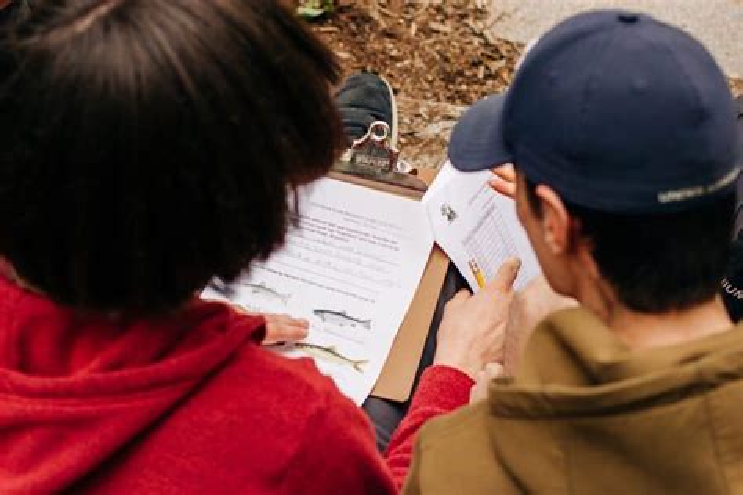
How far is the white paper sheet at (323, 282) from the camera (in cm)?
226.8
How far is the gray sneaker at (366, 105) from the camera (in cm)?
260.7
